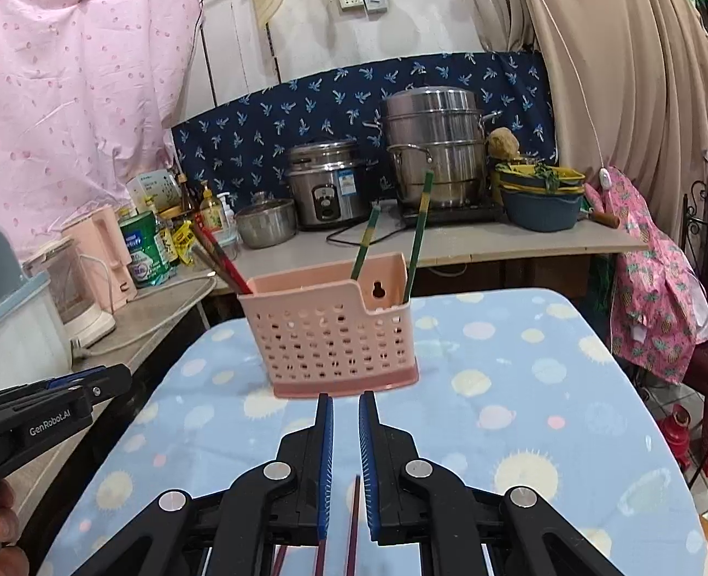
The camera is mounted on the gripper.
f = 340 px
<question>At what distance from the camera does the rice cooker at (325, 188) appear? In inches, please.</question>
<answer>36.8in.</answer>
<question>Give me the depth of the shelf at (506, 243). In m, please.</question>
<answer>0.693m.</answer>
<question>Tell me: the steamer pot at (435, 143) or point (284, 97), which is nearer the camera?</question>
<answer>The steamer pot at (435, 143).</answer>
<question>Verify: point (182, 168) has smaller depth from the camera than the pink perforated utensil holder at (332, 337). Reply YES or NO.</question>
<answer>NO.</answer>
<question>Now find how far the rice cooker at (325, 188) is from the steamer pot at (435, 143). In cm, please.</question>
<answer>33.4cm.</answer>
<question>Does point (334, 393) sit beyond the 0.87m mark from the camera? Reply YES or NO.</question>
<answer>NO.</answer>
